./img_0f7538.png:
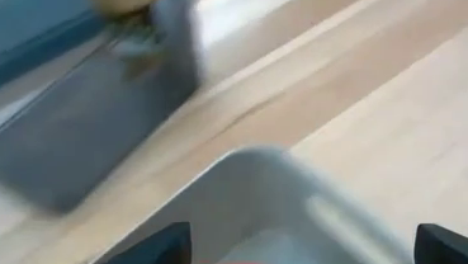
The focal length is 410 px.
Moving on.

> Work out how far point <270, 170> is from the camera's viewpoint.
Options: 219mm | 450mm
219mm
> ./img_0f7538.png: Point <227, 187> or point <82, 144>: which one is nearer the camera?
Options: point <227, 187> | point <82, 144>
point <227, 187>
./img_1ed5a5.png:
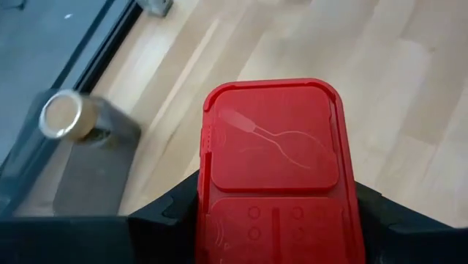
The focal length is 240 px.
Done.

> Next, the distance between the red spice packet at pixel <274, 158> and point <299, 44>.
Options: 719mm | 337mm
337mm
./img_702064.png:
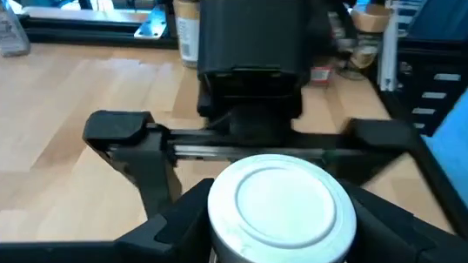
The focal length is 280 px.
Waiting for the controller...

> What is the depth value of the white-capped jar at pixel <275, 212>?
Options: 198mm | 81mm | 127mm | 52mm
81mm
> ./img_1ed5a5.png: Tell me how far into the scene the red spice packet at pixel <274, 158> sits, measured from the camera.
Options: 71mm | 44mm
71mm
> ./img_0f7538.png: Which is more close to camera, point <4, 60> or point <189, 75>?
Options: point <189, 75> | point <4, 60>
point <189, 75>
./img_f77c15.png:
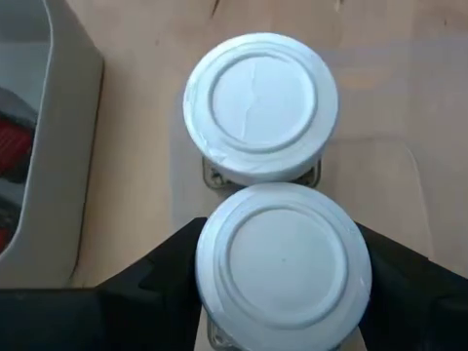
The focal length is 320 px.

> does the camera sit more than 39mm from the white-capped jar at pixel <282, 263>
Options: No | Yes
Yes
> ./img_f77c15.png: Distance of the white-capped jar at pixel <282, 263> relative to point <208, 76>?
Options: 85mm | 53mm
53mm
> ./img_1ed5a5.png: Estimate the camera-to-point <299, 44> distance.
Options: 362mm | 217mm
362mm
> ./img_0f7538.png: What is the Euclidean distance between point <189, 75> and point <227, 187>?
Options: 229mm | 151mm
151mm
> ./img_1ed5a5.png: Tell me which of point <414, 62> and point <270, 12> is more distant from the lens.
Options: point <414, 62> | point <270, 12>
point <270, 12>
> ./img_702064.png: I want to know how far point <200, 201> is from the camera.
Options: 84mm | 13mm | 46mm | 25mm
84mm
